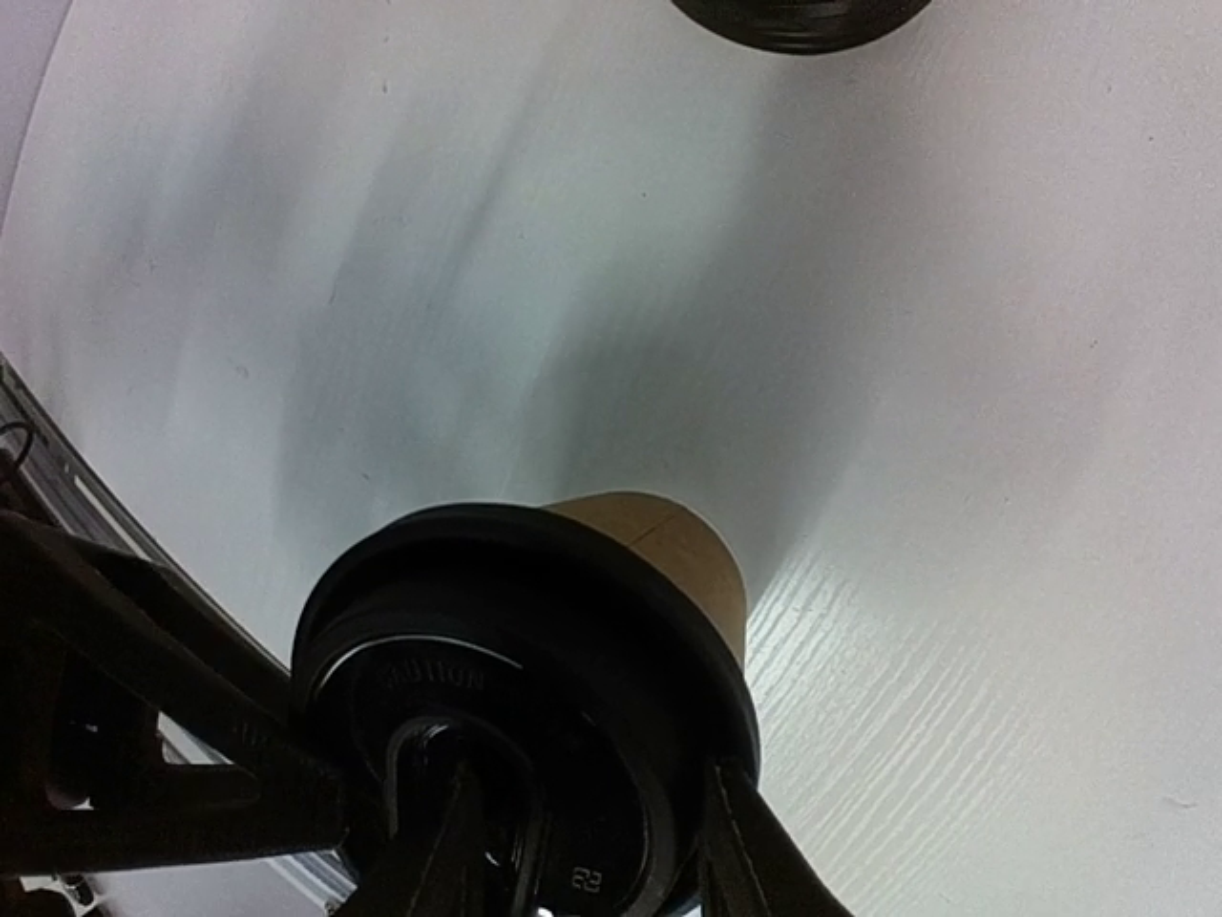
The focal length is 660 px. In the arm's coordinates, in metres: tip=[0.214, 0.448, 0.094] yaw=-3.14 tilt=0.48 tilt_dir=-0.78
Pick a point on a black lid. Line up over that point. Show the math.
Black lid: at (518, 652)
Spot straight below the gripper: (593, 794)
Gap right in the image ≈ -0.008 m
Gap up in the image ≈ 0.027 m
Image right, in the arm's axes = (cos(yaw), sin(yaw)) = (cos(-3.14), sin(-3.14)) = (-1.000, -0.002)
Image up, in the arm's axes = (-sin(yaw), cos(yaw)) = (0.002, -1.000)
Move = gap right × image right + gap up × image up = -0.008 × (-1.000, -0.002) + 0.027 × (0.002, -1.000) = (0.008, -0.027) m
Goal = tip + move = (0.214, 0.448) + (0.008, -0.027) = (0.222, 0.421) m
Length of the move = √(0.008² + (-0.027)²) = 0.028 m
Lined up already (within 0.02 m)? 0.028 ≥ 0.02, so no
